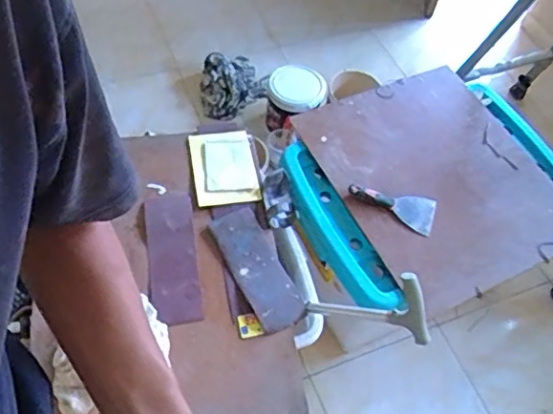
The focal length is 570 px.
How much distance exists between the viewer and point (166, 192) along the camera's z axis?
4.240 feet

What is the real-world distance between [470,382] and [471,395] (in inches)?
1.27

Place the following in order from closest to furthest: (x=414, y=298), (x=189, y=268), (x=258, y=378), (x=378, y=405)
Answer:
1. (x=414, y=298)
2. (x=258, y=378)
3. (x=189, y=268)
4. (x=378, y=405)

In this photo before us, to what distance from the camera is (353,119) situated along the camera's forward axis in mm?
1451

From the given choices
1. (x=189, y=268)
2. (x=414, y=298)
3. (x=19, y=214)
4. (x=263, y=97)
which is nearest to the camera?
(x=19, y=214)

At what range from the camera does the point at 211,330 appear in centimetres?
114.6

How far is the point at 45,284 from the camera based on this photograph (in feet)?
1.46

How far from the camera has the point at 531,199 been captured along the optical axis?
1.32m

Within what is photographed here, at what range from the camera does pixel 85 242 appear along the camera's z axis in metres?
0.44

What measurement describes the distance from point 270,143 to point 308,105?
0.572 feet

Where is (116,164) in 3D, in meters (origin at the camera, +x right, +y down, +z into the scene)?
(-0.112, -0.030, 0.399)

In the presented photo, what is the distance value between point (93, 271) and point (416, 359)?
1.26 metres

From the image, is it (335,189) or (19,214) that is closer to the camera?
(19,214)

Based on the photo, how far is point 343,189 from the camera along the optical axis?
1.32 metres

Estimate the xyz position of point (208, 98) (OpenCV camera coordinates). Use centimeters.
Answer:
(-23.7, -38.0, 199.7)

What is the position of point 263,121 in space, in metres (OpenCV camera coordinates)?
(-0.045, -0.287, 1.914)

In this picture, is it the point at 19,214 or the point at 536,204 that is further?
the point at 536,204

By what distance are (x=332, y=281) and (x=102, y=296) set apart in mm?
940

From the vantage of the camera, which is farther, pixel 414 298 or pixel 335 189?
pixel 335 189

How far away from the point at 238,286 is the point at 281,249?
0.12 m

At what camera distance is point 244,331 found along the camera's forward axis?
113.3 cm

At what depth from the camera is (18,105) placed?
0.24 meters

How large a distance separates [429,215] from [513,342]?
0.61 m
